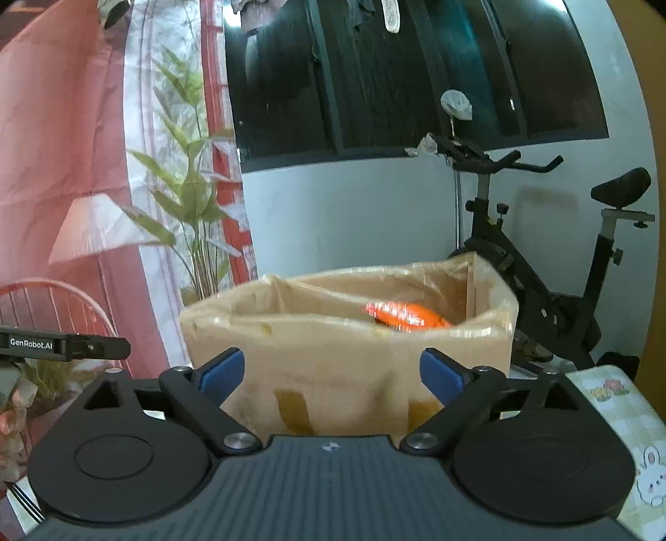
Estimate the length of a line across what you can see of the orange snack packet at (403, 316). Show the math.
Actual size ~ 9.1 cm
Edge pixels: (366, 313), (448, 321)
Apparent size = sqrt((448 - 366)**2 + (321 - 313)**2) = 82 px
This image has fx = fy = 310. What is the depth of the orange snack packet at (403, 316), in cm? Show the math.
Distance = focal length * actual size / apparent size = 310 * 9.1 / 82 = 34.4 cm
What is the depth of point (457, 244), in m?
1.581
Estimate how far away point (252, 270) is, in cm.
93.0
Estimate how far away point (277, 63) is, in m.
1.289
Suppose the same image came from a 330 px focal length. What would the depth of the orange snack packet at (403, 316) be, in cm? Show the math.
Distance = focal length * actual size / apparent size = 330 * 9.1 / 82 = 36.6 cm
